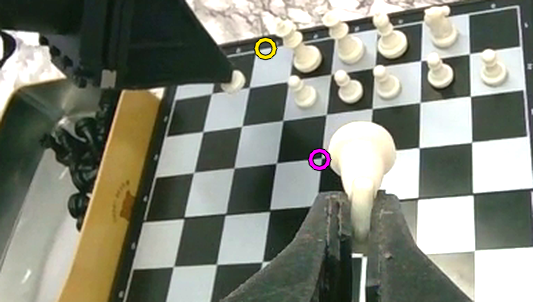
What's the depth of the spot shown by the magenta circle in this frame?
37.8cm.
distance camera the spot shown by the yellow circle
44.7cm.
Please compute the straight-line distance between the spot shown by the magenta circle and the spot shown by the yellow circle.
11.1cm.
